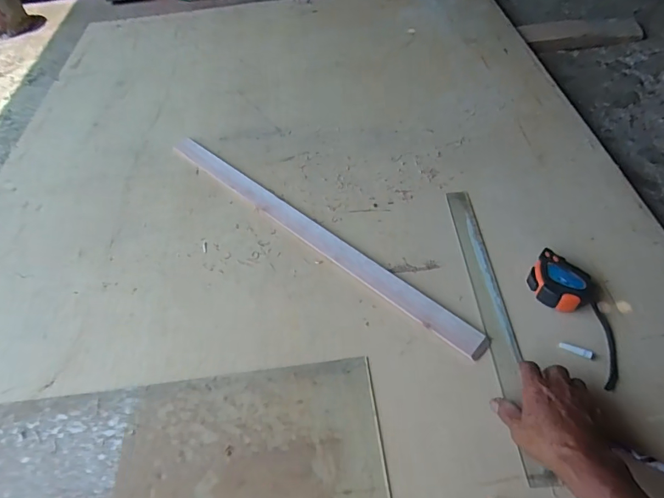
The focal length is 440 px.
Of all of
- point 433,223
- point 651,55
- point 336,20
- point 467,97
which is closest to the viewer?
point 433,223

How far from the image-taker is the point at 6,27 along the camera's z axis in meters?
1.450

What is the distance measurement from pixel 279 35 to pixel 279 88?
259 mm

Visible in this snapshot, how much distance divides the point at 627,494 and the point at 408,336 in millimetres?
298

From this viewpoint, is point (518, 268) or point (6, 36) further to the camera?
point (6, 36)

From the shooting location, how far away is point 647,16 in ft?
3.793

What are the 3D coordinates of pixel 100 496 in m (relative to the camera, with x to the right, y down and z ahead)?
(-0.278, 0.297, 0.528)

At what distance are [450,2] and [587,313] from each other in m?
0.994

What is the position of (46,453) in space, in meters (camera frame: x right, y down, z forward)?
(-0.364, 0.261, 0.563)

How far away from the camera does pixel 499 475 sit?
50.4 centimetres

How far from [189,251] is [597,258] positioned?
0.655 metres

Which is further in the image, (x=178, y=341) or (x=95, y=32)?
(x=95, y=32)

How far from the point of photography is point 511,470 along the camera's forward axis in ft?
1.665

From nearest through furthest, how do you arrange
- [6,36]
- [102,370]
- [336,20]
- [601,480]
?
[601,480]
[102,370]
[336,20]
[6,36]

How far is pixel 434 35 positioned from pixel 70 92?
94.1 centimetres

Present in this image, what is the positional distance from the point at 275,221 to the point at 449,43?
68.5cm

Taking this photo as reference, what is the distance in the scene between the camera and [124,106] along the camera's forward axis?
1054mm

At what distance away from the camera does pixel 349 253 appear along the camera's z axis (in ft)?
2.358

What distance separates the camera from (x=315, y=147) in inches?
35.45

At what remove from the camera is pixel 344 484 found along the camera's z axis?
1.687 feet

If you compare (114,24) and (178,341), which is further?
(114,24)

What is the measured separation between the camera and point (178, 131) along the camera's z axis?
0.964 metres

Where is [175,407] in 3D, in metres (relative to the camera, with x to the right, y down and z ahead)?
(-0.206, 0.209, 0.580)
